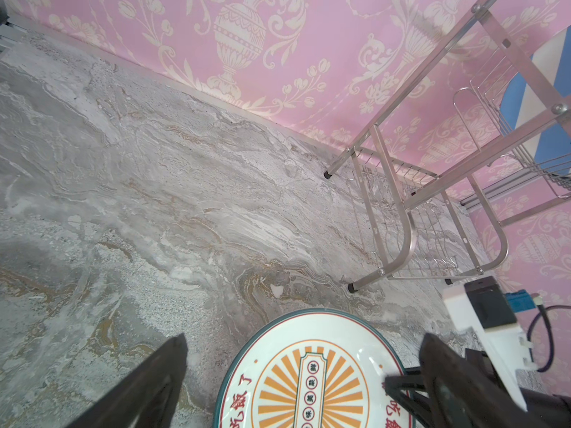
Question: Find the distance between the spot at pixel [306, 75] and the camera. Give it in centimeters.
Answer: 45.6

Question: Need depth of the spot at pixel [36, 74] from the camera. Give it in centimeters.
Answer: 33.9

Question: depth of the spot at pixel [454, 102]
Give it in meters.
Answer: 0.499

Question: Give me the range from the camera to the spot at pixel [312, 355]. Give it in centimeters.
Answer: 25.4

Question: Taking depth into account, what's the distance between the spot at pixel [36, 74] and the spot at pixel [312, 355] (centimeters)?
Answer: 47.9

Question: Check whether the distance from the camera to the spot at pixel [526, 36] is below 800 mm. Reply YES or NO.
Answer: YES.

